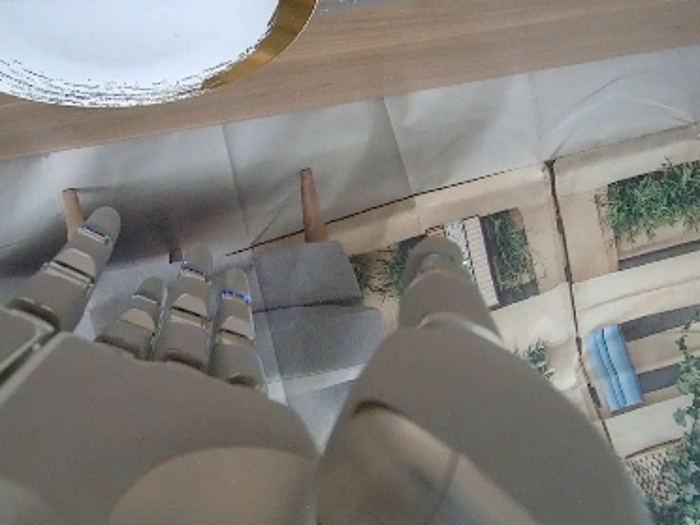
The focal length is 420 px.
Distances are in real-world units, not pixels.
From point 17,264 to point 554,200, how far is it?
0.82 meters

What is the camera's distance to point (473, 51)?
55.2 centimetres

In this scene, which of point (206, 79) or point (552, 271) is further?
point (552, 271)

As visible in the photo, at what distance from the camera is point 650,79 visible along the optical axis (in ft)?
2.56

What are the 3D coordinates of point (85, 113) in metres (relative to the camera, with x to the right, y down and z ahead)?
(-0.293, -0.154, 0.413)

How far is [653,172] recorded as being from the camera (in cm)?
78.8

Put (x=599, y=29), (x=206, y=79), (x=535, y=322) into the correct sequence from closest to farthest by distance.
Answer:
1. (x=206, y=79)
2. (x=599, y=29)
3. (x=535, y=322)

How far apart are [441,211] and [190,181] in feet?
1.21

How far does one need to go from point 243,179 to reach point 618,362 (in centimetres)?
67.2

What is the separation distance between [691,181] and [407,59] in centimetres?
54.9

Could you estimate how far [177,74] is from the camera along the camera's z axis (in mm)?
369

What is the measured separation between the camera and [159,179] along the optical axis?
0.56 m

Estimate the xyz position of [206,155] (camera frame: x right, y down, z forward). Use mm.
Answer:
(-214, -147, 588)

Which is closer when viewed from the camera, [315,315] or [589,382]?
[315,315]

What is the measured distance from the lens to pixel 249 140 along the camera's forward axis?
60.9cm

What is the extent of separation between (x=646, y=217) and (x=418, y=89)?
42.2 centimetres

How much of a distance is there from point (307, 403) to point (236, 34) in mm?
438

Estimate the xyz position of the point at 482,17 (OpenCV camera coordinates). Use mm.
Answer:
(124, -226, 463)

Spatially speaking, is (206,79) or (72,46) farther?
(206,79)

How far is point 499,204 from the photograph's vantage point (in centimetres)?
70.7

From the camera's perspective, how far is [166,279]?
57.1 cm

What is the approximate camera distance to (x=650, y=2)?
554mm

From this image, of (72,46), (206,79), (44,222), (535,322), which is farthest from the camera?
(535,322)
